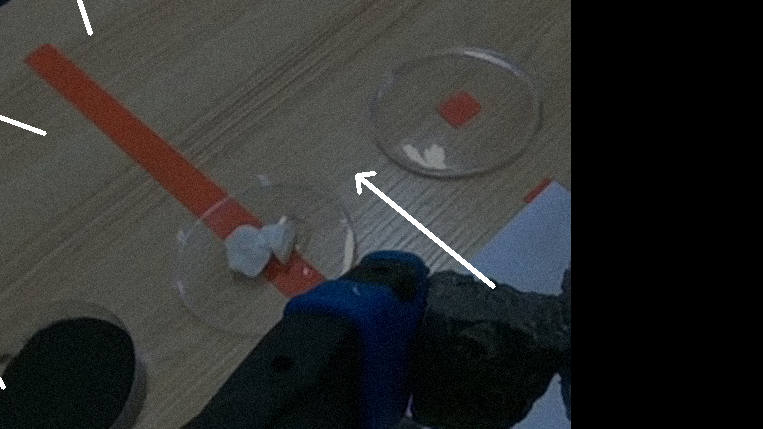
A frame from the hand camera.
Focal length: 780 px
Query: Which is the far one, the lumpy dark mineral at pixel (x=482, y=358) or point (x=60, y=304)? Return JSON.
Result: {"estimate": "point (x=60, y=304)"}
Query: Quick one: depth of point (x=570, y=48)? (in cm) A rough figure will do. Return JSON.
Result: {"estimate_cm": 42}
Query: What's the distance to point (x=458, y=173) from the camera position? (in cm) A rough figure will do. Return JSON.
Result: {"estimate_cm": 38}
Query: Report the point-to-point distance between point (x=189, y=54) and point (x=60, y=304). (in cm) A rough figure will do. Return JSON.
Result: {"estimate_cm": 17}
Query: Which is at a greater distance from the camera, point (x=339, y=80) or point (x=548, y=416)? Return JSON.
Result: {"estimate": "point (x=339, y=80)"}
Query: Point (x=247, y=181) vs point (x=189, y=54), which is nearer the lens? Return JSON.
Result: {"estimate": "point (x=247, y=181)"}
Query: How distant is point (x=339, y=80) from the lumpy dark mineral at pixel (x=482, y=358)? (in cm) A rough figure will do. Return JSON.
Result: {"estimate_cm": 35}
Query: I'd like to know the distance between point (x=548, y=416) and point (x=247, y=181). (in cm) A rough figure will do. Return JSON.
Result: {"estimate_cm": 20}
